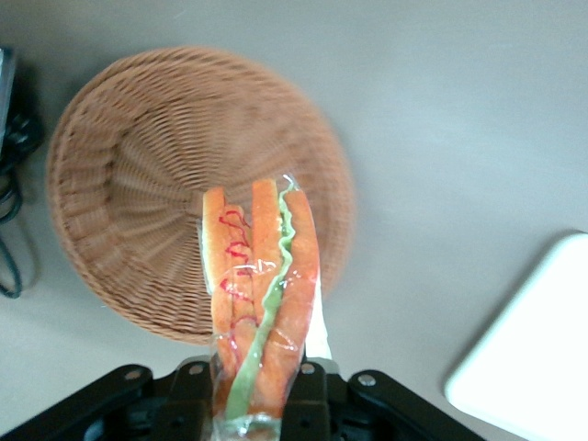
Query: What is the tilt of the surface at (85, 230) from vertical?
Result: about 31 degrees
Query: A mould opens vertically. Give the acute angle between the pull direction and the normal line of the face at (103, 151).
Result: about 58 degrees
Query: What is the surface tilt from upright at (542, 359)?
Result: about 89 degrees
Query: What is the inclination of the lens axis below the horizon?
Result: about 72 degrees
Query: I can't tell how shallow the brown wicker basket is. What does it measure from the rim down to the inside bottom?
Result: about 0.046 m
